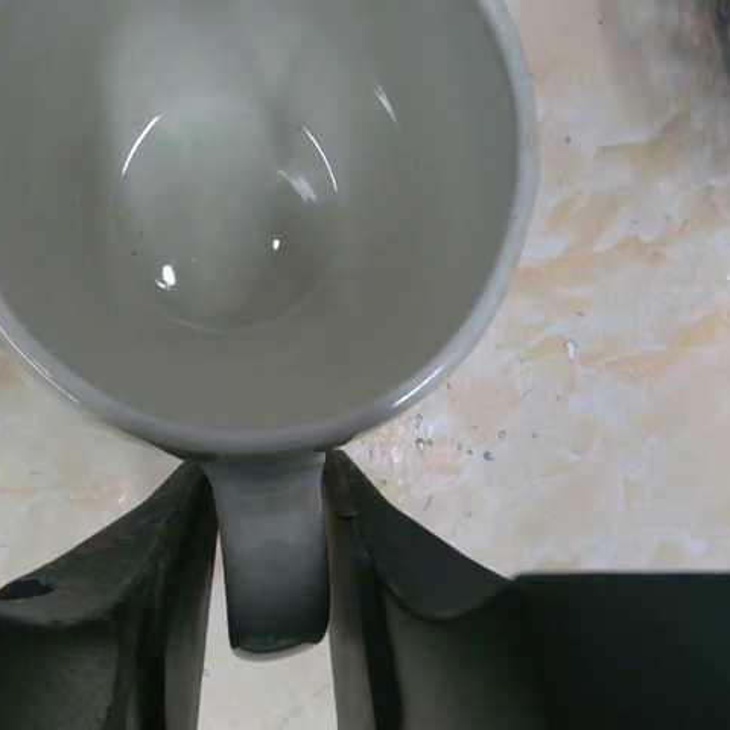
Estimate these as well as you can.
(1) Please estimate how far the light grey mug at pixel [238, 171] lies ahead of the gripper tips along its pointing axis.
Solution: Roughly 5.6 cm
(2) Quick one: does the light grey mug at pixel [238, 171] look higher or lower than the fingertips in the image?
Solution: Higher
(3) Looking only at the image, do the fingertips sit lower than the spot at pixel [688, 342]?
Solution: Yes
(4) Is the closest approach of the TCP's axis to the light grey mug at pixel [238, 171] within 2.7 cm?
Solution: No
